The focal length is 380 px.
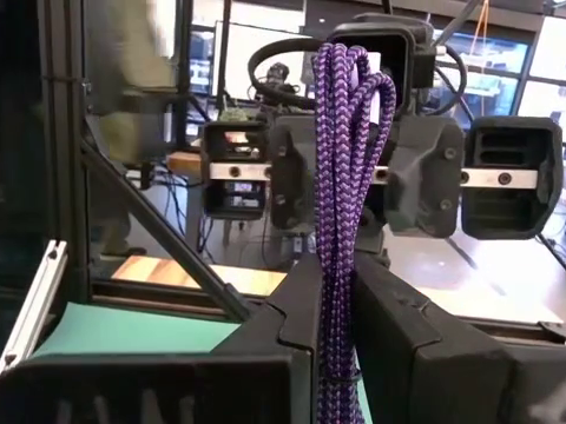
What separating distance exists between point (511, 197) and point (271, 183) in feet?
0.392

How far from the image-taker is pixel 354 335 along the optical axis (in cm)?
9.2

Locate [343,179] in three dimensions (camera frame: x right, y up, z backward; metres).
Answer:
(0.015, 0.008, -0.093)

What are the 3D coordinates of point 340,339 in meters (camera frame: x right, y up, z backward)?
(0.013, -0.029, -0.088)

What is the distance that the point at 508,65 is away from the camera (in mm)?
4068

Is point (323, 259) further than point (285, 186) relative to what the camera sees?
No

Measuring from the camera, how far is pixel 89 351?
0.445 m

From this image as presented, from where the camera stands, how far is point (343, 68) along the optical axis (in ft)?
0.311

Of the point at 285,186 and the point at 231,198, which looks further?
the point at 231,198

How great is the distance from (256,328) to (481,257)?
325.5cm

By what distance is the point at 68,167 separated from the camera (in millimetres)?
446

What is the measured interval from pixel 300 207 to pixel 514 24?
16.160ft

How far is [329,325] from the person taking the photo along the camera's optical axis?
8.8 cm

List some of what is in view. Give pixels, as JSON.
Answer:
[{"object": "braided purple USB-C cable", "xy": [344, 177]}]

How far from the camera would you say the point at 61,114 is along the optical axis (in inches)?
16.88

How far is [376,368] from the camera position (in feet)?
0.254

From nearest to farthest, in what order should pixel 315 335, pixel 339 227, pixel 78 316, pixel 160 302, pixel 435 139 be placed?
pixel 315 335
pixel 339 227
pixel 435 139
pixel 78 316
pixel 160 302

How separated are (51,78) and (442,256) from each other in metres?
2.886
